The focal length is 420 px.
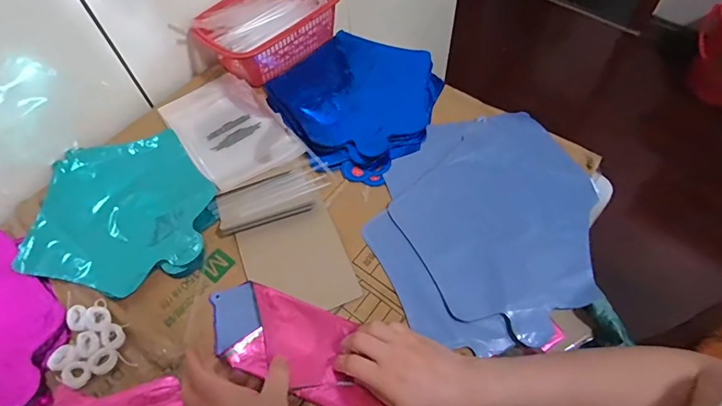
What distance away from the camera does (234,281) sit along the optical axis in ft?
1.57

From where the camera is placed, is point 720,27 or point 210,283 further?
point 720,27

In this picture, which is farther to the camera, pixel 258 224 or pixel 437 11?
pixel 437 11

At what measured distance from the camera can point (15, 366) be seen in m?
0.43

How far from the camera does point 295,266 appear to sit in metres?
0.49

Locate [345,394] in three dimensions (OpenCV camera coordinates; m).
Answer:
(-0.015, 0.187, 0.414)

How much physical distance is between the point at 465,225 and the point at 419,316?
0.13 metres

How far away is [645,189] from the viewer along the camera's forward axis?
1654mm

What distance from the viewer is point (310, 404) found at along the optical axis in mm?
412

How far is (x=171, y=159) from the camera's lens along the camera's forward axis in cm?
57.3

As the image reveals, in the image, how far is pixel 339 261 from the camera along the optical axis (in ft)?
1.60

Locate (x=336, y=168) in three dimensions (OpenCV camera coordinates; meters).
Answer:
(-0.032, -0.045, 0.552)

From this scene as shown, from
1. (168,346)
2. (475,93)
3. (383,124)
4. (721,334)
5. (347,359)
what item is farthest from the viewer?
(475,93)

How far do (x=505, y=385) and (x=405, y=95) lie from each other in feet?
1.31

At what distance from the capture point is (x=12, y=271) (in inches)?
19.42

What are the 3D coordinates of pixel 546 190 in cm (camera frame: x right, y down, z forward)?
(23.4, -1.6, 53.6)

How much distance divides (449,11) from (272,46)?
0.90 m

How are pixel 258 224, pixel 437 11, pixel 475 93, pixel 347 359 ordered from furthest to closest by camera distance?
pixel 475 93, pixel 437 11, pixel 258 224, pixel 347 359

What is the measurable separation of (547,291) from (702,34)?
1.99 meters

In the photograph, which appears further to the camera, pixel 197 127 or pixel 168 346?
pixel 197 127

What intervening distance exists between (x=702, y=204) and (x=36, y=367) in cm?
192.3

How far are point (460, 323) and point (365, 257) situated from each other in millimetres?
126

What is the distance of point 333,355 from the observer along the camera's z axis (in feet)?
1.43
